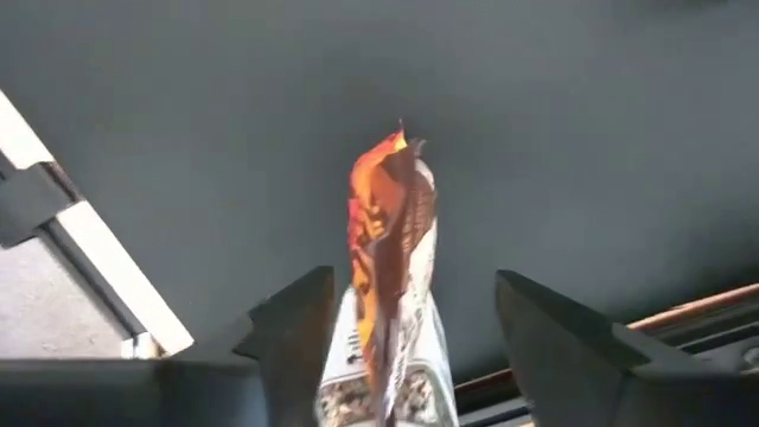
What offset, measured in the gripper's frame, separates the fingertips from the packet near (x=383, y=316)? I need it in cm.

1.0 to the left, 0.2 down and 1.4 back

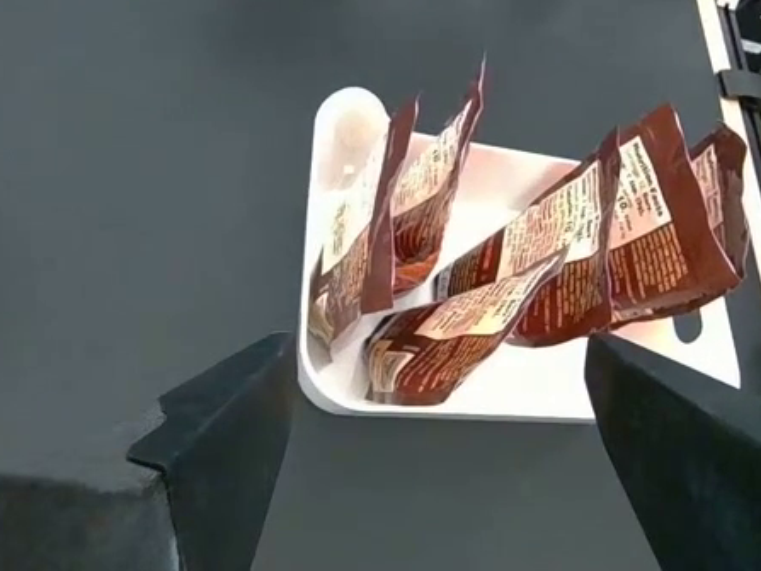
What offset, measured in the gripper's frame, separates the fingertips from the white tray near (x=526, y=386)? I need it in cm.

6.5 to the right, 10.8 down and 16.6 forward

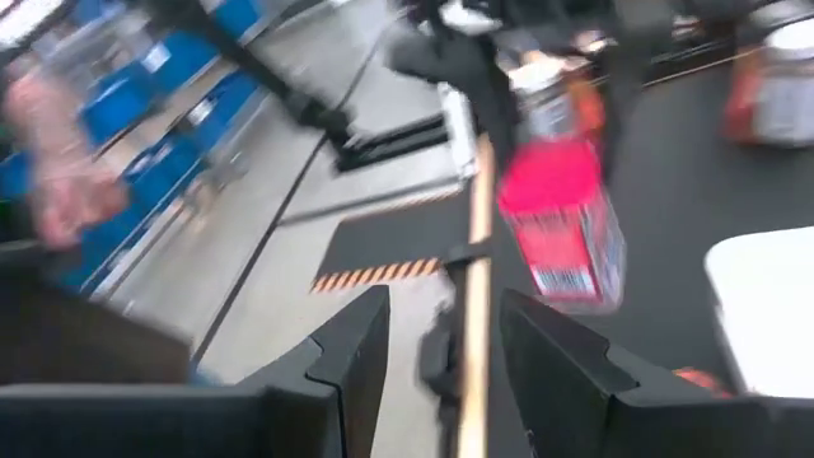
What offset, measured in the gripper's frame, separates the fingertips from the white cap near (x=790, y=42)? I need it in cm.

31.7 to the right, 8.4 up and 29.2 forward

